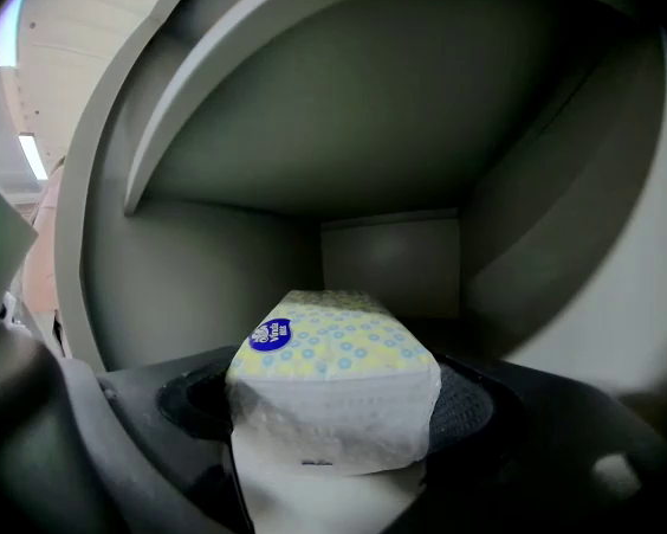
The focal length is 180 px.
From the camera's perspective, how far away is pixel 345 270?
45.2 centimetres

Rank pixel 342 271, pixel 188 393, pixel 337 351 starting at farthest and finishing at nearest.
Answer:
pixel 342 271 > pixel 337 351 > pixel 188 393

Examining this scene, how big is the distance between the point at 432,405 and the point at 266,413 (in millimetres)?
69

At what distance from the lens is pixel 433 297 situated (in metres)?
0.36

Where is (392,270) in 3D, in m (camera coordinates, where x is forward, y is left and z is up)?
(0.396, -0.133, -0.009)

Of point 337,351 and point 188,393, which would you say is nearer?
point 188,393

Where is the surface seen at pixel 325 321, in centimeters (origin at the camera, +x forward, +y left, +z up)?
(10.0, 0.4, -3.1)

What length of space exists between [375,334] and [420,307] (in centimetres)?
34.2

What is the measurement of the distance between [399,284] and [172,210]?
1.372 ft

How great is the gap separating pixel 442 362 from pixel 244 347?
3.58 inches

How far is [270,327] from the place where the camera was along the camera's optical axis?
9.3 cm

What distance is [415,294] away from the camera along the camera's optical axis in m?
0.38

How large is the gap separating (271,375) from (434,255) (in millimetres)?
375

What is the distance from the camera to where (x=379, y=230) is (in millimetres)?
395

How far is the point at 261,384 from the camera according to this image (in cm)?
5.9

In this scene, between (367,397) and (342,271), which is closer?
(367,397)

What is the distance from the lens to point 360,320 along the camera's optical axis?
0.325ft

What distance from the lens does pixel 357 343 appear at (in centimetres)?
7.8

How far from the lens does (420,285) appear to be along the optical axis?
36.9cm

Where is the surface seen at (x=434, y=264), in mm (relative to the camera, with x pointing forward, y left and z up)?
(348, -213, 3)

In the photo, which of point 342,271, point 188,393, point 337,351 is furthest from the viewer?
point 342,271

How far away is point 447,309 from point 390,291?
0.13 meters
